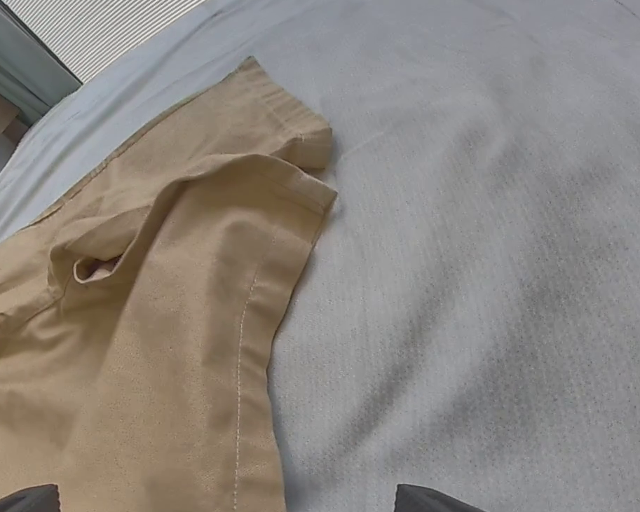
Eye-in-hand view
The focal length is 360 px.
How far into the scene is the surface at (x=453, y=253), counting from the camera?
15.3 centimetres

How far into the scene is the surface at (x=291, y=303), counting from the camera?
17.1 centimetres

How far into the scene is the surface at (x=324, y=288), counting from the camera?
16.9 centimetres

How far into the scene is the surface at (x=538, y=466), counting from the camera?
9.7 centimetres

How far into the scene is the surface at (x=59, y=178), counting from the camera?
46.9 centimetres

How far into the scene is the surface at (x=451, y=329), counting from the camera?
13.5 centimetres

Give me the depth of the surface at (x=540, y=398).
10.8 centimetres

